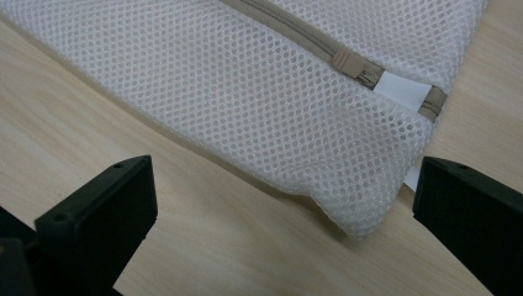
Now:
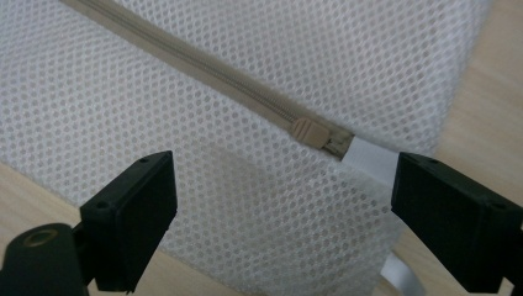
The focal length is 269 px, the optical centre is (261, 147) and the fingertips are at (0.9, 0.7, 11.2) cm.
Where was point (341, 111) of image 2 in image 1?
[374, 49]
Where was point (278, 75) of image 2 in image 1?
[322, 18]
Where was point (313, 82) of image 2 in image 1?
[352, 25]
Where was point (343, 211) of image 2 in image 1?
[373, 128]
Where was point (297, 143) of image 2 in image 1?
[336, 73]
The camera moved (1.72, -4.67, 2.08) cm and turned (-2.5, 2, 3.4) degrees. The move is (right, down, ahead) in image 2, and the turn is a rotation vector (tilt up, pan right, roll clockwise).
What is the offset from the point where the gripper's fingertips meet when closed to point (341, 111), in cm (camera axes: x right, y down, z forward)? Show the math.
In image 1: (374, 49)
Lens distortion: small
Corrected for the turn = (374, 49) rotated by (2.5, -2, -3.4) degrees = (359, 31)
Parallax in y = 31 − 111 = -80 px
Pixels from centre = 31 − 147 = -116 px
Depth = (focal length × move down − pixels from centre × move ahead) ÷ parallax = (269 × (-4.67) − (-116) × 2.08) ÷ (-80) = (-1256.23 − (-241.28)) ÷ (-80) = -1014.95 ÷ (-80) = 12.7 cm
Right of the camera = (x − centre x) × depth ÷ focal length = (341 − 261) × 12.7 ÷ 269 = 3.8 cm
Down from the camera = (y − centre y) × depth ÷ focal length = (111 − 147) × 12.7 ÷ 269 = -1.7 cm
From the fingertips = (right, down, depth) − fingertips = (3.8, -1.7, 12.7) − (0.9, 0.7, 11.2) = (2.9, -2.4, 1.5) cm
Between the fingers? no
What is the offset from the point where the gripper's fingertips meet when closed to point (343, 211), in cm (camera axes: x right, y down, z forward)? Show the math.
In image 1: (373, 128)
Lens distortion: small
Corrected for the turn = (373, 128) rotated by (2.5, -2, -3.4) degrees = (361, 110)
Parallax in y = 110 − 211 = -101 px
Pixels from centre = 110 − 147 = -37 px
Depth = (focal length × move down − pixels from centre × move ahead) ÷ parallax = (269 × (-4.67) − (-37) × 2.08) ÷ (-101) = (-1256.23 − (-76.96)) ÷ (-101) = -1179.27 ÷ (-101) = 11.7 cm
Right of the camera = (x − centre x) × depth ÷ focal length = (343 − 261) × 11.7 ÷ 269 = 3.6 cm
Down from the camera = (y − centre y) × depth ÷ focal length = (211 − 147) × 11.7 ÷ 269 = 2.8 cm
From the fingertips = (right, down, depth) − fingertips = (3.6, 2.8, 11.7) − (0.9, 0.7, 11.2) = (2.7, 2.1, 0.5) cm
Between the fingers? no
